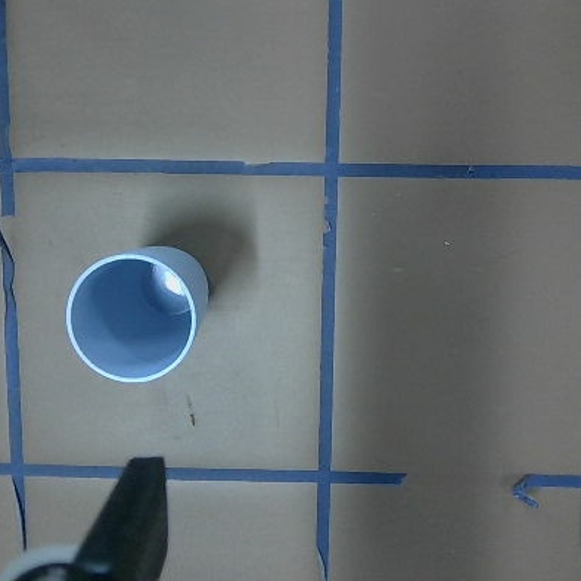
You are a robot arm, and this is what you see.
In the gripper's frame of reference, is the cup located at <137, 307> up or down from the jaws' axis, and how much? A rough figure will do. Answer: Move the gripper 4cm down.
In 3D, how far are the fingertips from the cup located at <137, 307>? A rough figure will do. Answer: Distance is 37cm.
